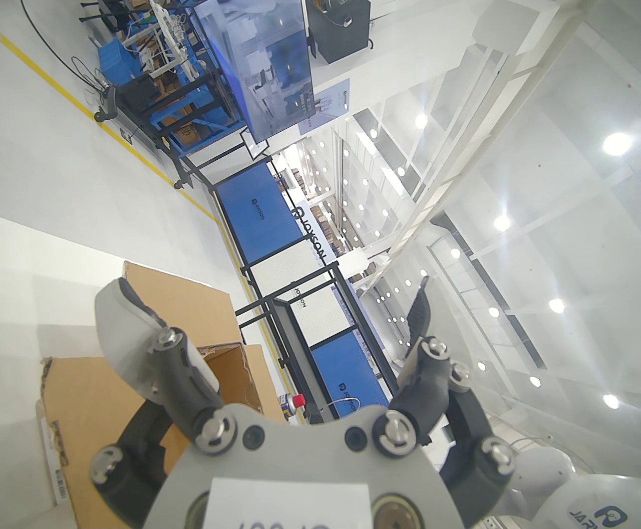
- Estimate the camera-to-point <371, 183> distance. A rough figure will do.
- 18 feet
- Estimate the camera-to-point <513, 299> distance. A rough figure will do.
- 16 feet
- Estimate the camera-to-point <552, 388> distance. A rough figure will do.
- 15 feet
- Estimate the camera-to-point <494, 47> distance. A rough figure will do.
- 11 feet
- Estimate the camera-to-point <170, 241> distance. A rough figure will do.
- 7 feet
